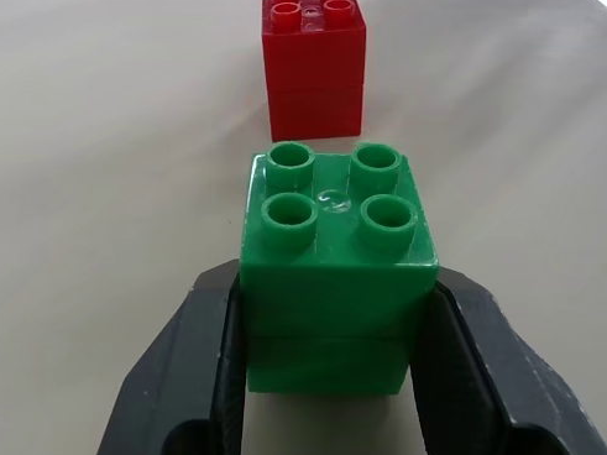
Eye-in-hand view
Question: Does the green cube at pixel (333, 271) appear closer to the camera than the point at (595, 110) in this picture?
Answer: Yep.

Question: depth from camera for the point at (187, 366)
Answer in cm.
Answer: 6.4 cm.

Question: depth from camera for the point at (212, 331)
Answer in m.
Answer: 0.069 m.

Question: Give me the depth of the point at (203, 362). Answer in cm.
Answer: 6.4 cm.

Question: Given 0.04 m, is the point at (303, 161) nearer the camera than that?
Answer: Nope.

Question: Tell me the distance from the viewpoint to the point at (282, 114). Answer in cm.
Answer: 17.4 cm.

